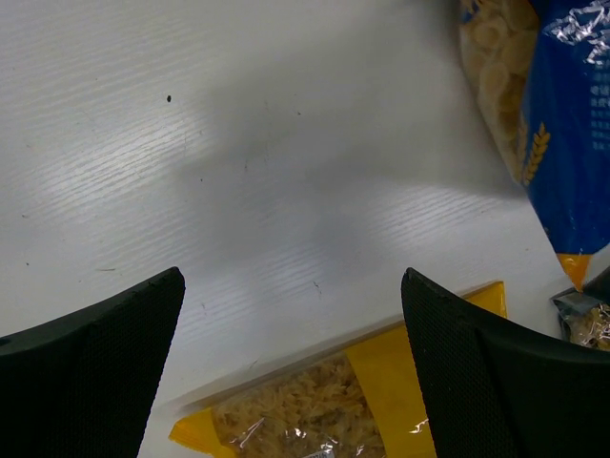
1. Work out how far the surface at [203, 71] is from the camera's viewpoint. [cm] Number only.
23.0
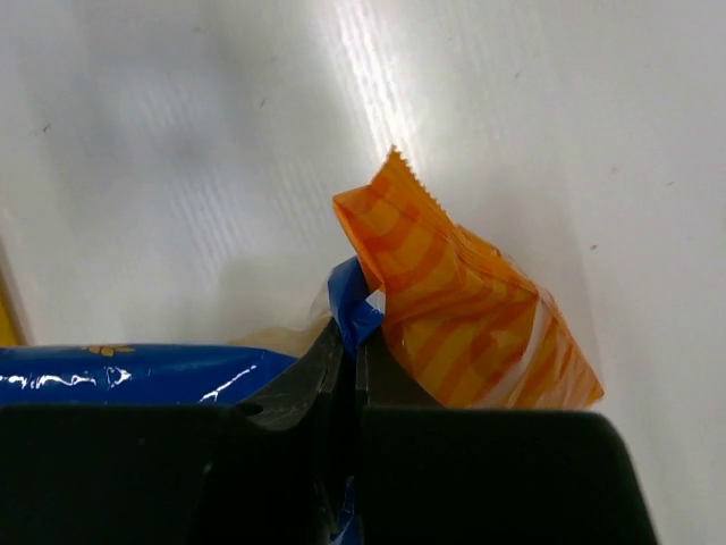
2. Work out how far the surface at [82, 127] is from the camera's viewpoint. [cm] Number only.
24.0
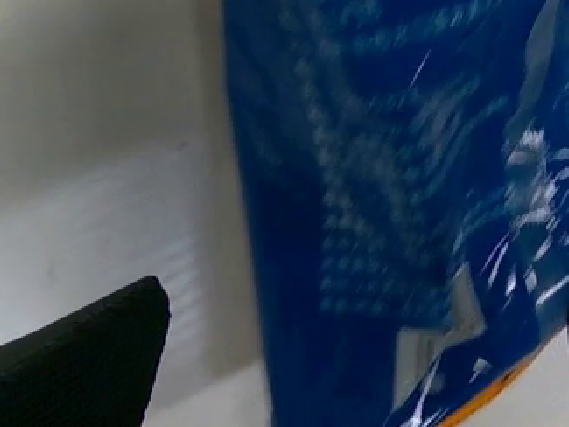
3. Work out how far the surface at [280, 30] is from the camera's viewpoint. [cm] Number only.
14.6
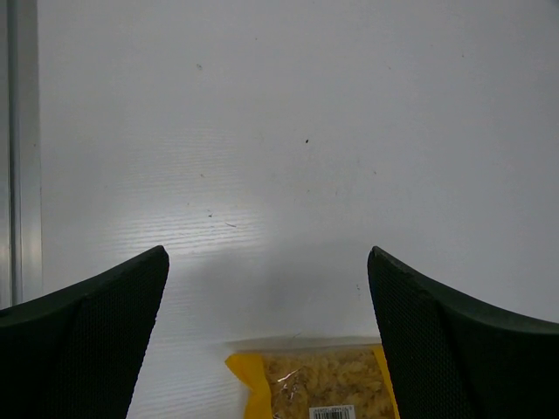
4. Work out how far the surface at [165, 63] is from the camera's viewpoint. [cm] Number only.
34.7
